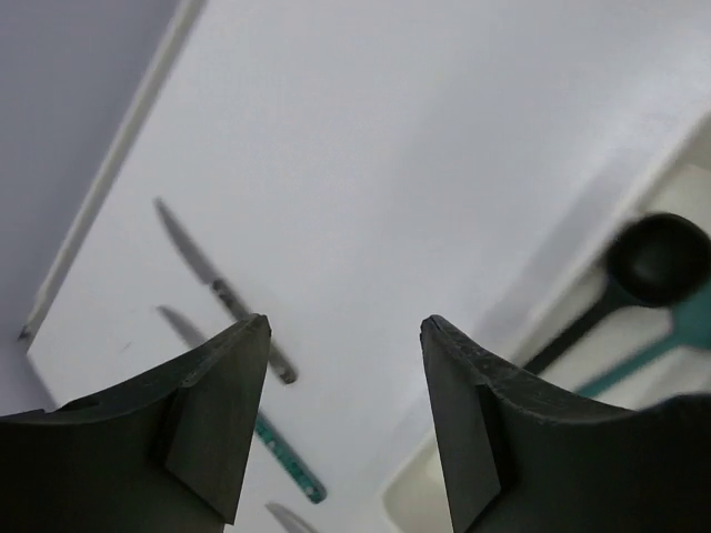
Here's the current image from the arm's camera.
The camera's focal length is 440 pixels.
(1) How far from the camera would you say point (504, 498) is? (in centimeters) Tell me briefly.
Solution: Approximately 6.6 centimetres.
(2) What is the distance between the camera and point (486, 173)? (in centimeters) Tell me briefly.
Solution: About 29.1 centimetres.
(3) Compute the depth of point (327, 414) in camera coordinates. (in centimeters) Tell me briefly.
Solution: Roughly 33.2 centimetres.
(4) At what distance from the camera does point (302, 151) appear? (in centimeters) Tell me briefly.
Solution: 35.8 centimetres, roughly.
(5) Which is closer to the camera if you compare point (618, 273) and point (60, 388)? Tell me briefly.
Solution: Going with point (618, 273).
